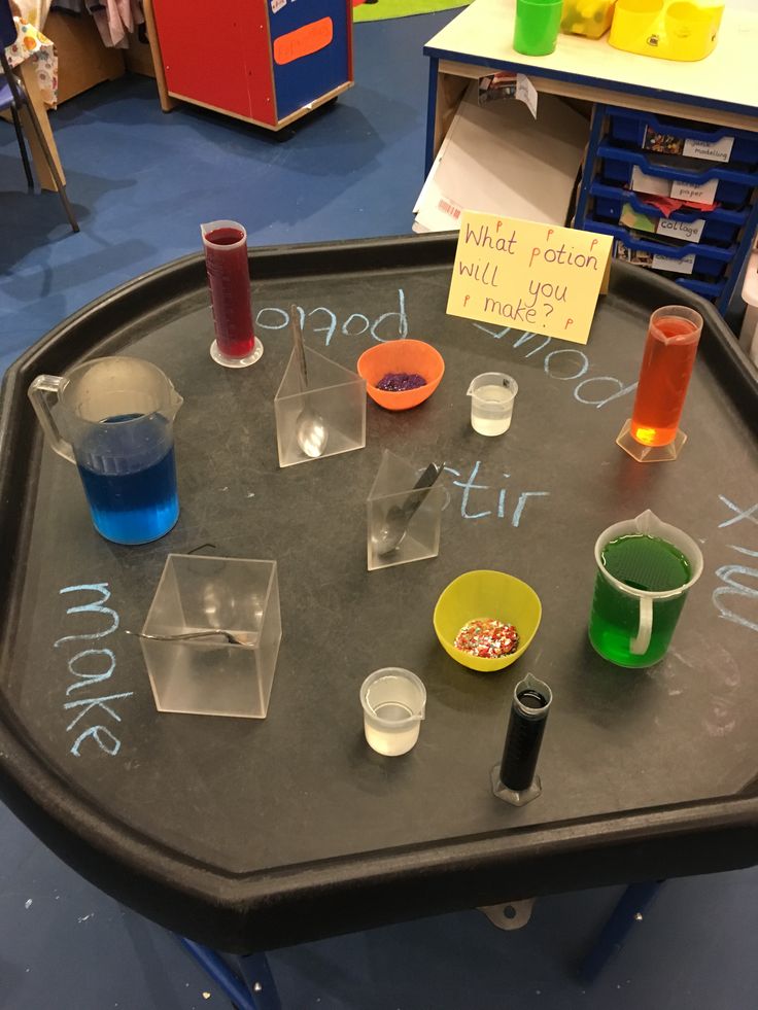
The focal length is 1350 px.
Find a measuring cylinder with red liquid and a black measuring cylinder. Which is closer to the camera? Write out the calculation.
Measuring cylinder with red liquid: pixel (663, 385), depth ≈ 123.7 cm
Black measuring cylinder: pixel (524, 733), depth ≈ 96.5 cm
Compare the depths: 96.5 < 123.7
Closer: black measuring cylinder
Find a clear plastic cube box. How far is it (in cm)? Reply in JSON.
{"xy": [214, 659], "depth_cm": 103.6}
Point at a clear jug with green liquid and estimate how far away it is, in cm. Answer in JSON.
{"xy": [641, 588], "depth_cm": 109.5}
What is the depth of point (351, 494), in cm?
124.2
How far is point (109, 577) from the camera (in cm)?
116.5
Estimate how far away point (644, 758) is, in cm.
104.4
